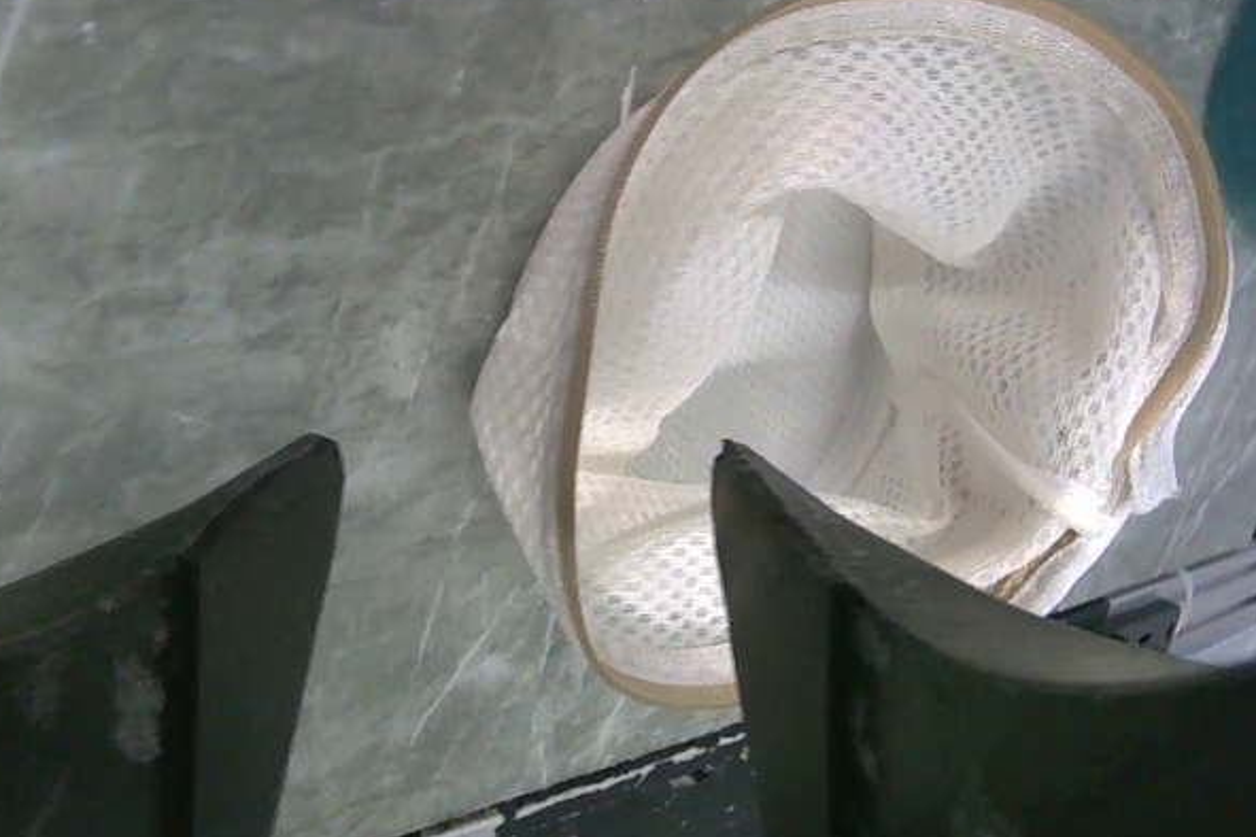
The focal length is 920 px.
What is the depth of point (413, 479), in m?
0.23
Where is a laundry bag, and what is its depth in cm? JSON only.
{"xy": [938, 238], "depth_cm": 22.8}
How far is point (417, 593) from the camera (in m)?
0.24
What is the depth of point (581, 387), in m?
0.16
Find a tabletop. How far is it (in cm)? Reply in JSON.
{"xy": [88, 151], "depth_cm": 17.0}
